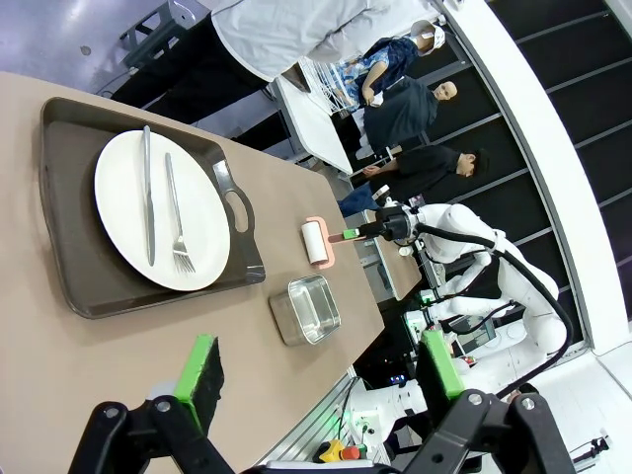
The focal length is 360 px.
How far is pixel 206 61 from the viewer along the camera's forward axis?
989 mm

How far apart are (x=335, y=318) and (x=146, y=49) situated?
5.585ft

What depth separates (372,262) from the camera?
2.21 meters

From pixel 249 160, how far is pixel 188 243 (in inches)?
14.00

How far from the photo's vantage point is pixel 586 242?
3.40 metres

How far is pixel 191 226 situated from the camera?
1.736ft

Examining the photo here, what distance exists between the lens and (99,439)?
0.271 feet

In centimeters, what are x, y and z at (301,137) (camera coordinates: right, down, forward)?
(-5.0, -38.6, 128.6)

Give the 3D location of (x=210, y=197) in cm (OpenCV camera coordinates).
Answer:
(-17.7, -7.7, 58.9)

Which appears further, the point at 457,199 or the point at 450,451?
the point at 457,199

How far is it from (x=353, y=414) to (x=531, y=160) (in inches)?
152.40

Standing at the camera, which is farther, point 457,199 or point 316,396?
point 457,199

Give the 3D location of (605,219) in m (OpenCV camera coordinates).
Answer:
(3.450, -0.272, 3.268)

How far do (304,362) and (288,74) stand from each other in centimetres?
117.9

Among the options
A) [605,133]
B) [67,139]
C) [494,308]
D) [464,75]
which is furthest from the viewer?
[464,75]

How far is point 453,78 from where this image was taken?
13.106 feet

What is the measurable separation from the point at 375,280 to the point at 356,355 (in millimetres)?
1380

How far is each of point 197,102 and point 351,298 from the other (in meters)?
0.79

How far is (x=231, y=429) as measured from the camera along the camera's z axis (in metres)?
0.45

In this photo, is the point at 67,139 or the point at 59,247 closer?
the point at 59,247

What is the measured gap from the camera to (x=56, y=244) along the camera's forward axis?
31.8 centimetres

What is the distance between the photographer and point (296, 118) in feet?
4.27

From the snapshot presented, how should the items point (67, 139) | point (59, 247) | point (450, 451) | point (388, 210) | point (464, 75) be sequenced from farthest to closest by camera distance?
point (464, 75), point (388, 210), point (67, 139), point (59, 247), point (450, 451)
